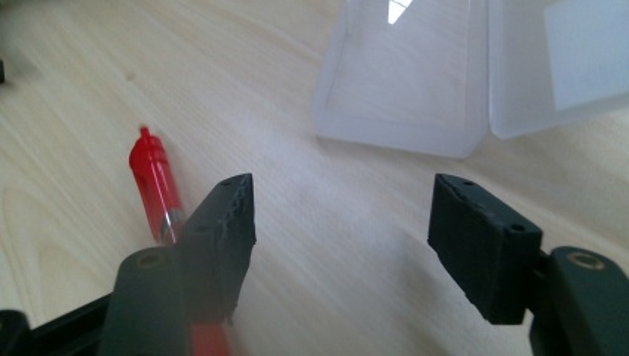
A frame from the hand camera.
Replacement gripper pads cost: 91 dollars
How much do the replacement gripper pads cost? 91 dollars
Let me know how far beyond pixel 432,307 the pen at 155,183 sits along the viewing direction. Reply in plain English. The distance from the camera to the pen at 155,183 minus the distance to pixel 432,307 comes out to 22 mm.
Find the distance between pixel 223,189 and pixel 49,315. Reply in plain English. Pixel 49,315 lies at a distance from pixel 223,189 of about 98 mm.
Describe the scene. A black two-fingered gripper is held over a pale wood-grain surface. A red pen lies on the left, partly hidden behind a gripper finger. A translucent plastic box with its lid open sits at the upper right.
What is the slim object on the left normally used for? Writing or drawing
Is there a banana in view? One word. No
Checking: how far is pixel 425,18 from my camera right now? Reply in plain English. Pixel 425,18 appears at a camera distance of 186 mm.
